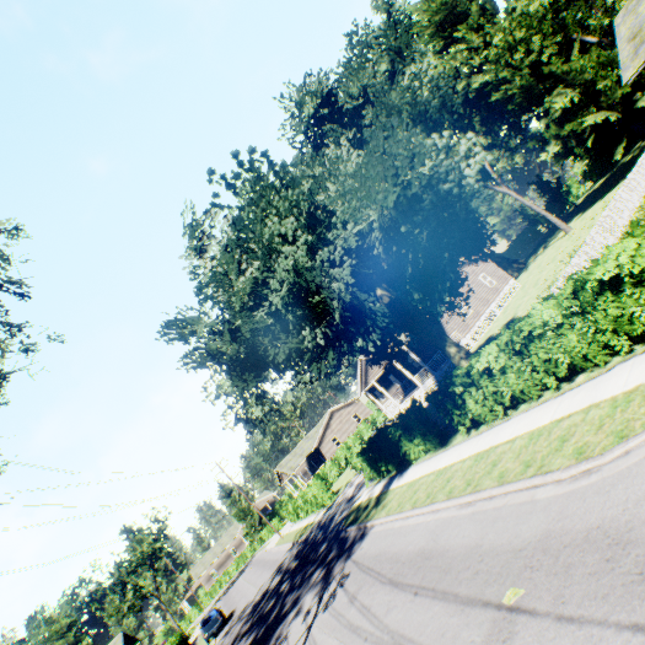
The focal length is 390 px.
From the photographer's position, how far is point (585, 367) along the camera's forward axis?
10.8 metres

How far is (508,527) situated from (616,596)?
344 cm

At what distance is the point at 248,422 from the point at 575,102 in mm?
36113

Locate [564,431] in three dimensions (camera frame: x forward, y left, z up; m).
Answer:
(9.20, -5.54, -2.48)

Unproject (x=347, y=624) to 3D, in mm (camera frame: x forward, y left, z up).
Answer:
(11827, -705, -8734)

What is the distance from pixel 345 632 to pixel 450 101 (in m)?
46.6

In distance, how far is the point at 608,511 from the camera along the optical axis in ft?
20.7

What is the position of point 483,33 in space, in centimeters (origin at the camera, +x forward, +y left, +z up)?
(3471, -1460, 2628)

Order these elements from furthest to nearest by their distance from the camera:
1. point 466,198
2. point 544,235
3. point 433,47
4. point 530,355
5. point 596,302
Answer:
point 544,235 > point 433,47 > point 530,355 > point 466,198 > point 596,302

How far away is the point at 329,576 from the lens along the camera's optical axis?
1737 centimetres

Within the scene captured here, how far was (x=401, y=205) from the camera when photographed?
33.2 feet

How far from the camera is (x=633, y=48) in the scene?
13.4m

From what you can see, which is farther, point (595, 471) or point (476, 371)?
point (476, 371)

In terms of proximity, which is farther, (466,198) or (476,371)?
(476,371)

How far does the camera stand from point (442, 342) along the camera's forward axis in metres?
16.2

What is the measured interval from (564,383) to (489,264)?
30.3 m

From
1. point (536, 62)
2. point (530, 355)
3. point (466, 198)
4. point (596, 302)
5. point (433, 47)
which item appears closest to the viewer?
point (596, 302)

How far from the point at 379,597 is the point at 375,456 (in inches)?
444

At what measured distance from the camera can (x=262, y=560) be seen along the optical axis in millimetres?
48979

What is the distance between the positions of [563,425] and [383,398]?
4280 cm

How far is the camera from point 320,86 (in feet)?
155

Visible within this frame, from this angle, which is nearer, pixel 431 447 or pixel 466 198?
pixel 466 198

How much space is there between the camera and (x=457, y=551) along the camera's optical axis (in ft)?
31.3
